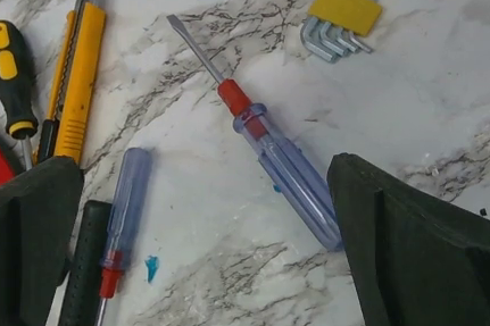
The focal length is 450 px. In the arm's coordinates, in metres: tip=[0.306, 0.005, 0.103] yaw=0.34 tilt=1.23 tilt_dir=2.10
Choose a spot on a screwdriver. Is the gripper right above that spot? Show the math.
Screwdriver: at (8, 57)
Going straight down, the gripper lands at: (286, 191)
Gap right in the image ~ -0.194 m
Gap up in the image ~ 0.106 m
Image right, in the arm's axes = (cos(yaw), sin(yaw)) = (cos(0.34), sin(0.34)) = (0.943, 0.333)
Image up, in the arm's axes = (-sin(yaw), cos(yaw)) = (-0.333, 0.943)
Move = gap right * image right + gap up * image up = -0.194 * (0.943, 0.333) + 0.106 * (-0.333, 0.943) = (-0.218, 0.035) m
New position = tip + move = (0.306, 0.005) + (-0.218, 0.035) = (0.088, 0.040) m
Distance to move = sqrt((-0.218)**2 + 0.035**2) = 0.221 m
Lined up (within 0.02 m)? 0.221 >= 0.02, so no
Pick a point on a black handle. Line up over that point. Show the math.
Black handle: at (79, 309)
Going straight down, the gripper lands at: (286, 191)
Gap right in the image ~ -0.127 m
Gap up in the image ~ -0.058 m
Image right, in the arm's axes = (cos(yaw), sin(yaw)) = (cos(0.34), sin(0.34)) = (0.943, 0.333)
Image up, in the arm's axes = (-sin(yaw), cos(yaw)) = (-0.333, 0.943)
Move = gap right * image right + gap up * image up = -0.127 * (0.943, 0.333) + (-0.058) * (-0.333, 0.943) = (-0.100, -0.097) m
New position = tip + move = (0.306, 0.005) + (-0.100, -0.097) = (0.206, -0.092) m
Distance to move = sqrt((-0.100)**2 + (-0.097)**2) = 0.139 m
Lined up already (within 0.02 m)? 0.139 >= 0.02, so no
